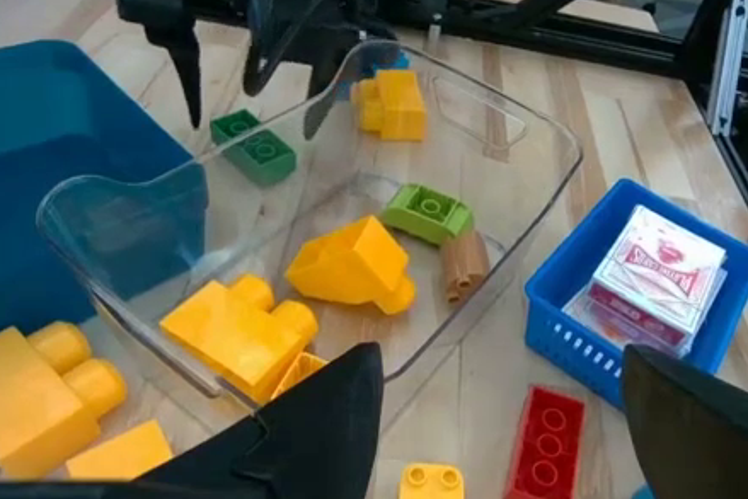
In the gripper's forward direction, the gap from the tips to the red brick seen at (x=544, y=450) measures 157 millimeters.
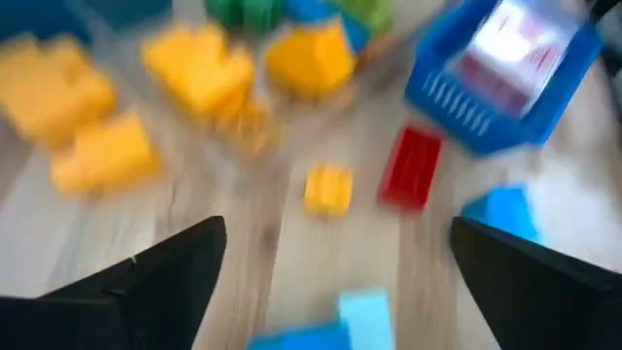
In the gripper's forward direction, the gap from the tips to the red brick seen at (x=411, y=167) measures 131 millimeters.
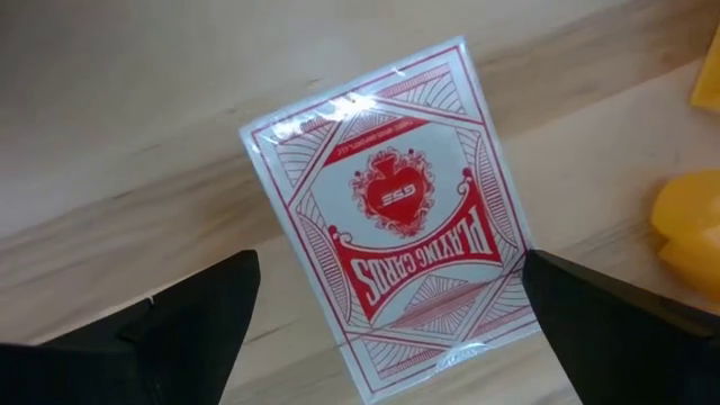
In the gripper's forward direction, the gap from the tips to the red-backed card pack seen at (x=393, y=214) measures 15 millimeters.
